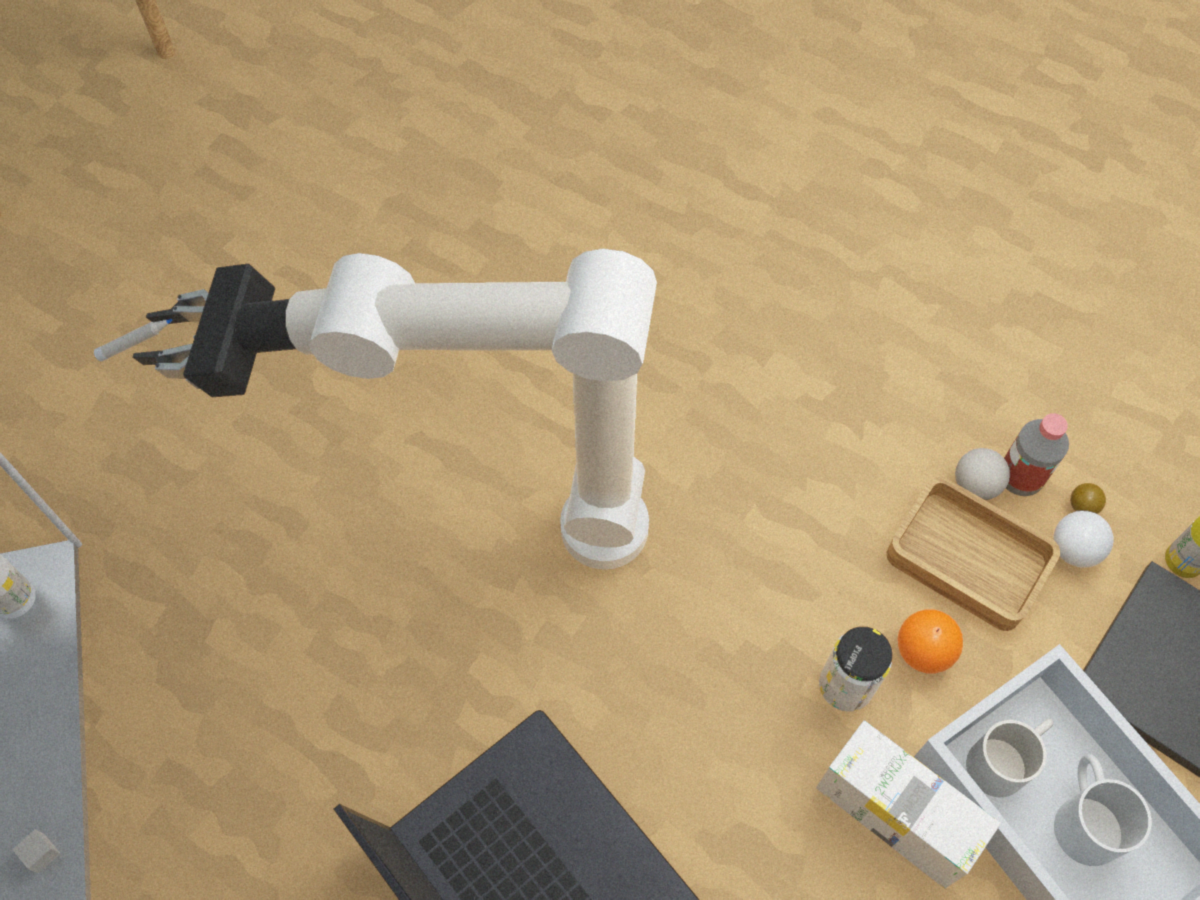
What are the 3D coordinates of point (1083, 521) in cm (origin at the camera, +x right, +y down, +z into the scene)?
(59.1, 8.7, 156.9)

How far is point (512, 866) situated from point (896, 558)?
1.947 feet

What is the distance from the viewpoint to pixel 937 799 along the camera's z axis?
1.38 metres

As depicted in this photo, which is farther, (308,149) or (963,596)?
(308,149)

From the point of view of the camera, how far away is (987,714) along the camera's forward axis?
1506 millimetres

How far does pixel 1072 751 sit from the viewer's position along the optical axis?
59.18 inches

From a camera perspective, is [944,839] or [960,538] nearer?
[944,839]

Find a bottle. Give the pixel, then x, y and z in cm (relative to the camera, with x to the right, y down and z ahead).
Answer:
[1036,454], at (53.5, 0.6, 157.2)

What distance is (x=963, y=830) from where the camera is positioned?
53.81 inches

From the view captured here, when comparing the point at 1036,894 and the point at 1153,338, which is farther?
the point at 1153,338

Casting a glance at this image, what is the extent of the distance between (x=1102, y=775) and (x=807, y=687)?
0.34 meters

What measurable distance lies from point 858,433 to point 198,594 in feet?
2.86

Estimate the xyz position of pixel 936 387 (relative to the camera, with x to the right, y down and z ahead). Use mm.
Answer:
(455, -84, 1735)

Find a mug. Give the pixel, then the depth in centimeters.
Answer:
(1007,757), 149.6 centimeters

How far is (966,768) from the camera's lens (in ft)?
4.90

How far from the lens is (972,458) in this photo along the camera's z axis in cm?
161.7

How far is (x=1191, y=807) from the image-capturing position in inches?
55.22

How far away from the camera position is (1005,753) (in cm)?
149.8

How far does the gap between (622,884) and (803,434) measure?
2.047ft
